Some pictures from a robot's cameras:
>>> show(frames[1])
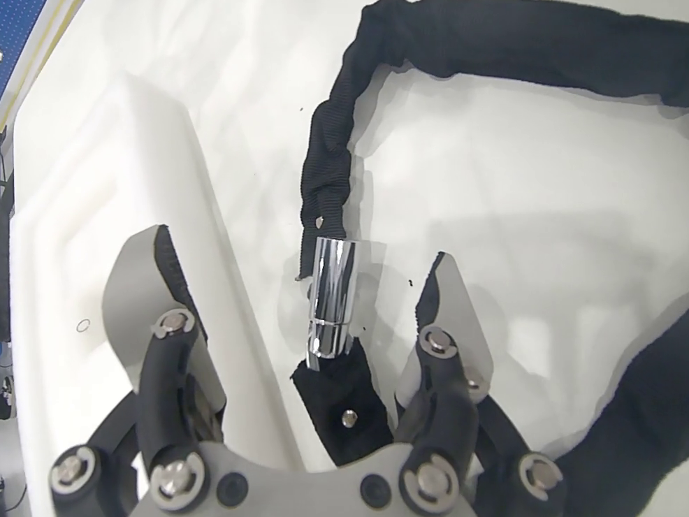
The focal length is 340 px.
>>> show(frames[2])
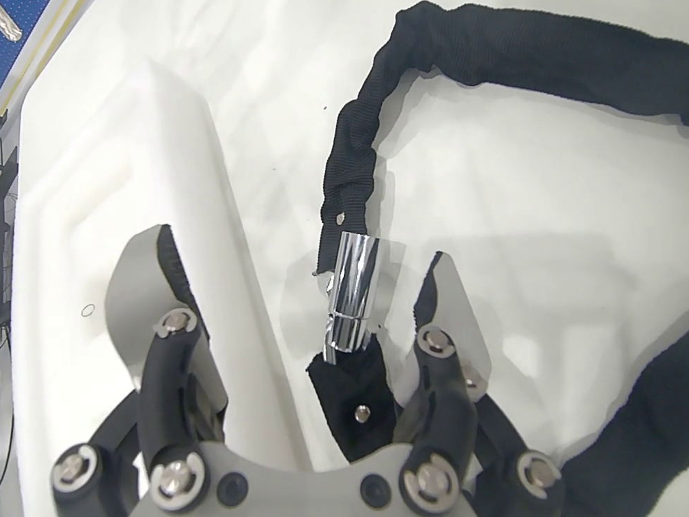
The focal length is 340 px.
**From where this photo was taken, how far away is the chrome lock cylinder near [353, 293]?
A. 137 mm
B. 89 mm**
A. 137 mm

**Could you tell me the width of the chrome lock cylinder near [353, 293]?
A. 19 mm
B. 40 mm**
A. 19 mm

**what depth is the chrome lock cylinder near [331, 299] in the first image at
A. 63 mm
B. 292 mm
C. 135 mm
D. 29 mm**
C. 135 mm

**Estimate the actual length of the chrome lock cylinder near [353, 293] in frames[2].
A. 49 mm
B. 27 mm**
A. 49 mm

